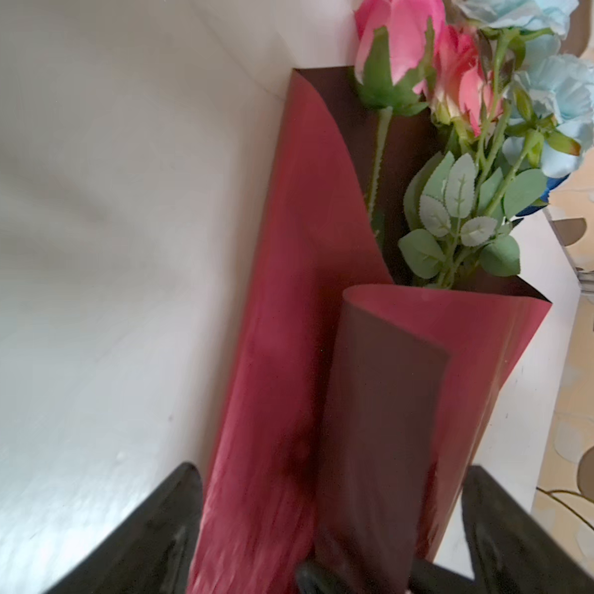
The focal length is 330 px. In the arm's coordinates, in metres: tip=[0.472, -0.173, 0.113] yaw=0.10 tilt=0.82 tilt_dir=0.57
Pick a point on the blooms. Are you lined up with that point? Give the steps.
Blooms: pixel (475, 129)
Where the gripper would land if it went straight down: (194, 390)
Offset right in the image ≈ 0.173 m
Offset up in the image ≈ 0.138 m
Image right, in the arm's axes = (cos(yaw), sin(yaw)) = (cos(0.10), sin(0.10)) = (0.995, 0.100)
Image up, in the arm's axes = (-sin(yaw), cos(yaw)) = (-0.100, 0.995)
Move = offset right × image right + offset up × image up = 0.173 × (0.995, 0.100) + 0.138 × (-0.100, 0.995) = (0.158, 0.155) m
New position = tip + move = (0.472, -0.173) + (0.158, 0.155) = (0.630, -0.018) m
Length of the move = √(0.158² + 0.155²) = 0.221 m
Lined up (within 0.02 m)? 0.221 ≥ 0.02, so no
